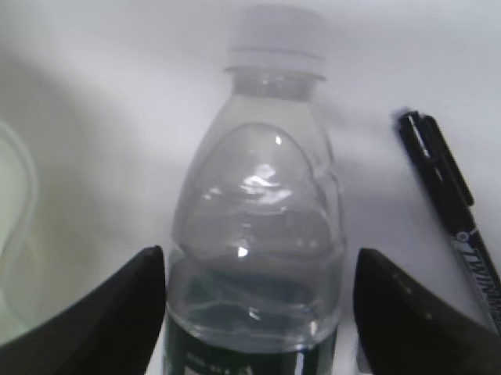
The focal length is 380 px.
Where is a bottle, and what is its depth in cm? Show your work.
Position in the image: (256, 257)
Edge pixels: (183, 188), (338, 196)
Size in the image = √((338 - 183)² + (196 - 188)²) = 155 px
Actual size ≈ 6.3 cm
Distance from the camera = focal length × actual size / size in the image = 380 × 6.3 / 155 = 15.4 cm
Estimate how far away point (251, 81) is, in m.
0.150
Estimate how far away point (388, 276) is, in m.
0.097
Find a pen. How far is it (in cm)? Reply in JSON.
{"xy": [428, 151], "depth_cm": 14.0}
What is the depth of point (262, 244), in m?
0.157
